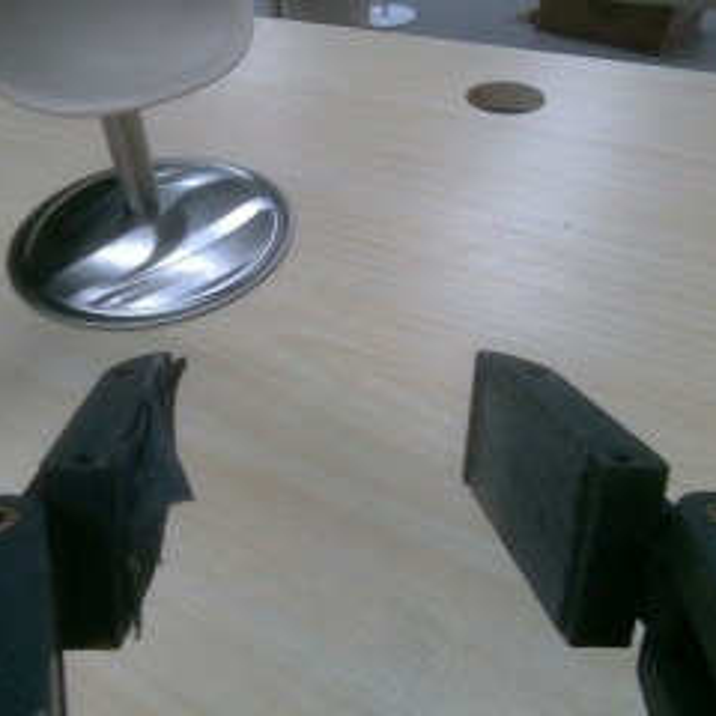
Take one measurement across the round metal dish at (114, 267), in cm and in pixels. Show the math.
True span ≈ 14.4 cm
Edges: (9, 268), (291, 221)
Span in pixels = √((291 - 9)² + (268 - 221)²) = 286 px
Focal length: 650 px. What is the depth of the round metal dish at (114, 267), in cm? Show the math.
Depth = focal length × true span / span in pixels = 650 × 14.4 / 286 = 32.7 cm
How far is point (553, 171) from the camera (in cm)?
35.6
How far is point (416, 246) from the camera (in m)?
0.32
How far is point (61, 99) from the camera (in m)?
0.24
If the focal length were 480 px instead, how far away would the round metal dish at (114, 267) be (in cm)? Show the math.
Depth = focal length × true span / span in pixels = 480 × 14.4 / 286 = 24.2 cm
